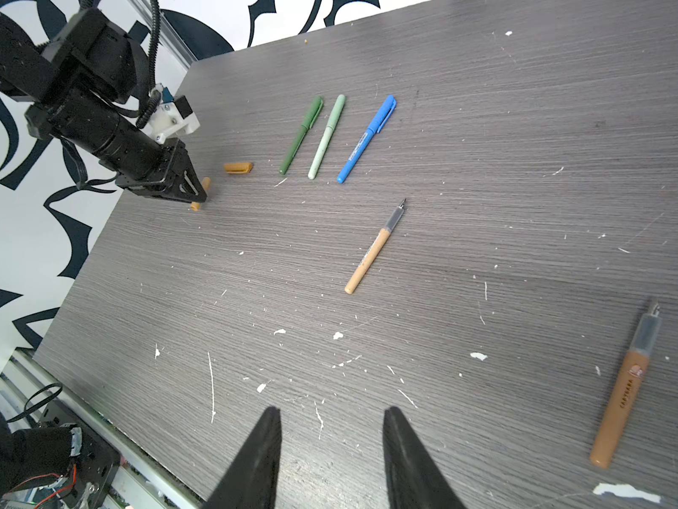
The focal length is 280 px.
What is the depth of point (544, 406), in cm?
22.3
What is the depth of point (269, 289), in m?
0.372
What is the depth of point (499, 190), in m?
0.300
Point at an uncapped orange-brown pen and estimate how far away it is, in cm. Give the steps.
Position in the image: (625, 393)
Opposite edges: (597, 466), (656, 305)
Size in the image = sqrt((656 - 597)^2 + (466 - 305)^2) = 171 px
True size: about 11.9 cm
Distance from the camera = focal length * true size / size in the image = 280 * 11.9 / 171 = 19.5 cm
